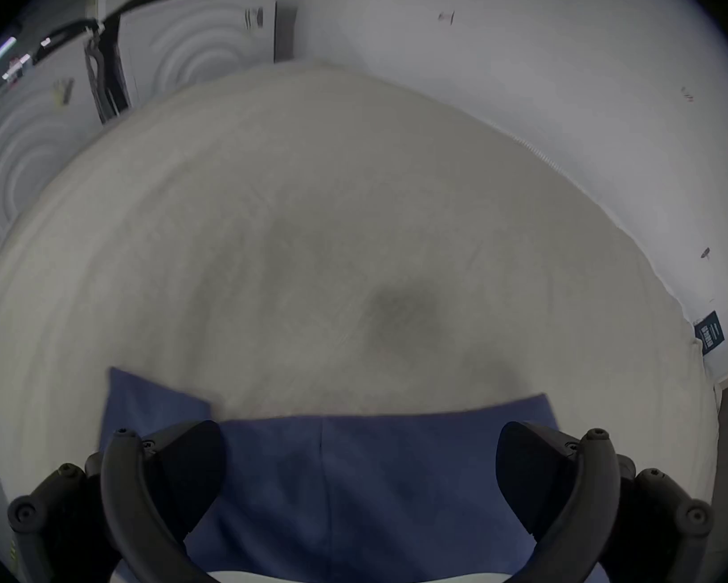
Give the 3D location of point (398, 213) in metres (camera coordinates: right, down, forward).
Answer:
(0.029, -0.066, 0.206)

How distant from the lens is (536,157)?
401mm

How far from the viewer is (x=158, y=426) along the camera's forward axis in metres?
0.09

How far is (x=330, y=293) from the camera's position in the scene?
15.6cm

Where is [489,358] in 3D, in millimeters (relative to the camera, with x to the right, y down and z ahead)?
(82, 43, 148)

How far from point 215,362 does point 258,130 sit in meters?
0.29

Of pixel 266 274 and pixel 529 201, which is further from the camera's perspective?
pixel 529 201

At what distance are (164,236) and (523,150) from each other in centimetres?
59.2

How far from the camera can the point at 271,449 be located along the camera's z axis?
0.10 metres

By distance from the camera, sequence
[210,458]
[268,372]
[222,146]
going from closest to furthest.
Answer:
[210,458], [268,372], [222,146]

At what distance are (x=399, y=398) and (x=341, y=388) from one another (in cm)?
3.2

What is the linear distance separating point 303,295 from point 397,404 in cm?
8.4

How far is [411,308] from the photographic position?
159 millimetres

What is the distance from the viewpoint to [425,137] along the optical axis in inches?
12.20

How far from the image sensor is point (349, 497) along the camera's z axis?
9.6 centimetres

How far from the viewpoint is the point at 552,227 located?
25.2 cm

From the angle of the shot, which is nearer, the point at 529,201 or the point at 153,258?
the point at 153,258

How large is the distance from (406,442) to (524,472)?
67 millimetres

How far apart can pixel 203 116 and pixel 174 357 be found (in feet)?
1.29

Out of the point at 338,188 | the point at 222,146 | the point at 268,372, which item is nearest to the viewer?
the point at 268,372

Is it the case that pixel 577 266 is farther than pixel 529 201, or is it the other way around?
pixel 529 201

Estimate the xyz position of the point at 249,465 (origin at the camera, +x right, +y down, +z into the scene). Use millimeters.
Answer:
(-56, 85, 96)

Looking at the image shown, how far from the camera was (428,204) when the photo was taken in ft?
0.72
